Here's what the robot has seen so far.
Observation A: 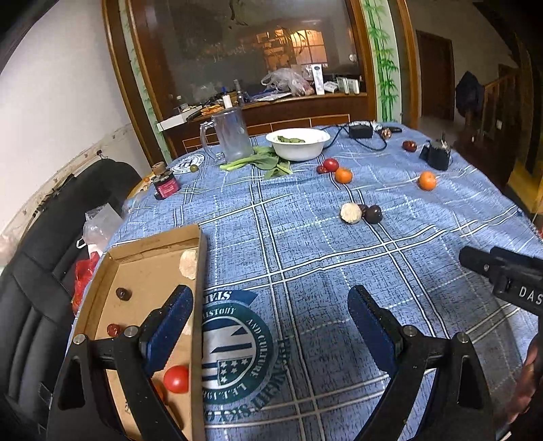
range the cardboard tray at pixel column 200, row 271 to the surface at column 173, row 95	1389 mm
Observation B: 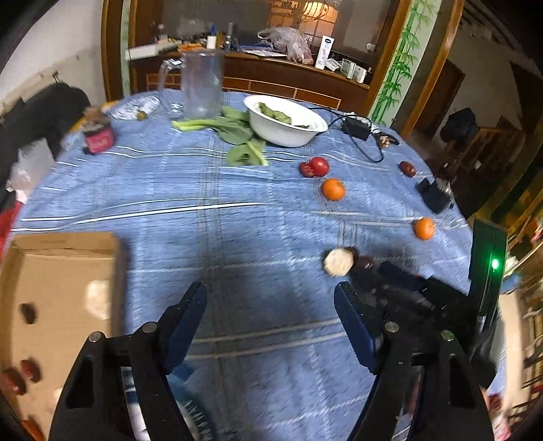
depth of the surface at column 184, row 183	240 mm
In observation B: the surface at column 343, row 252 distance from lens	198 mm
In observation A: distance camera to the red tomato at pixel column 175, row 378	138 mm
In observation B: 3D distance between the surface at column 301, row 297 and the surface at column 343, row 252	61 mm
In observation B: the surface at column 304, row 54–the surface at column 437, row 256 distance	841 mm
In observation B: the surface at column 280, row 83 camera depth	708 mm
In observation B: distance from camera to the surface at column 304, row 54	616 mm
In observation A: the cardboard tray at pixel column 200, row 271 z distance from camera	242 mm
